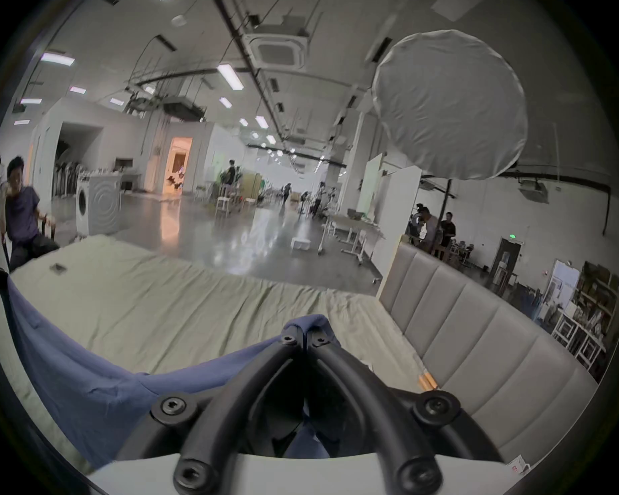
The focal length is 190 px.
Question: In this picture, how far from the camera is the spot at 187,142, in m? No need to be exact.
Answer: Looks like 5.55 m.

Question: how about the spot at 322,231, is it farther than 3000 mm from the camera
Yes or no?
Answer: Yes.

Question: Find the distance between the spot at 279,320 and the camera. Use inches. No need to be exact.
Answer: I'd say 26 in.

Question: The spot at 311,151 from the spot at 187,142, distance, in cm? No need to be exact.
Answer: About 497 cm, straight-line.

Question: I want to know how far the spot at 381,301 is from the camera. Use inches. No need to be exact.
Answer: Roughly 38 in.

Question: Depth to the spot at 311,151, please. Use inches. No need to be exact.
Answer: 275 in from the camera.

